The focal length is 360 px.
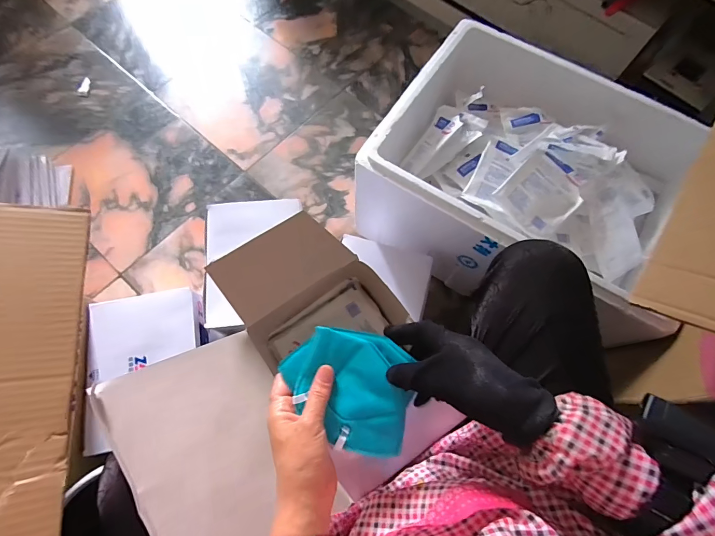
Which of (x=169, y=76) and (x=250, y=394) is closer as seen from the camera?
(x=250, y=394)

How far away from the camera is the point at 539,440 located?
0.302m

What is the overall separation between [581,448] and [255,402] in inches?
13.06

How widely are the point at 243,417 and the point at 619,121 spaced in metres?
0.841

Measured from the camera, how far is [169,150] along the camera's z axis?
3.248 feet

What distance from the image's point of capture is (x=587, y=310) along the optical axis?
430mm

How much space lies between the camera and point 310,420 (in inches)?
13.33

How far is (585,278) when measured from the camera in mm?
441

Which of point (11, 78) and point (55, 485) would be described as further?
point (11, 78)

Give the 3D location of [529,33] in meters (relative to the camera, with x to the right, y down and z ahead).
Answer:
(0.444, -0.605, 0.960)

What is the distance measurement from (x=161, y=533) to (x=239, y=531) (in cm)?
6.9

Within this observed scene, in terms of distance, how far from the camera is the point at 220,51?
112.7cm

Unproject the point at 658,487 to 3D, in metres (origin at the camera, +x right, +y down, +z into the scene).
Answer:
(0.228, 0.167, 0.271)

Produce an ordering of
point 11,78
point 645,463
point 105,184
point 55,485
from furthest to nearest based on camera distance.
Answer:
point 11,78, point 105,184, point 55,485, point 645,463

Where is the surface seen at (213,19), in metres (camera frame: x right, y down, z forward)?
(-0.459, -0.788, 1.180)

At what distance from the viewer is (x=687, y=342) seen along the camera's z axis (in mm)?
544

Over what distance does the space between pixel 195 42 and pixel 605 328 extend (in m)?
1.336

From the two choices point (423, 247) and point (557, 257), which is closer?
point (557, 257)

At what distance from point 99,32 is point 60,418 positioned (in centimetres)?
125.8

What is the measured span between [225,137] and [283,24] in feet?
1.481

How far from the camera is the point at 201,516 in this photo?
333mm

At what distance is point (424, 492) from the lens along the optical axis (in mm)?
356

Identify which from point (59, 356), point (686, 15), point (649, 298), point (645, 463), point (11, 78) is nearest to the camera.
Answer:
point (645, 463)
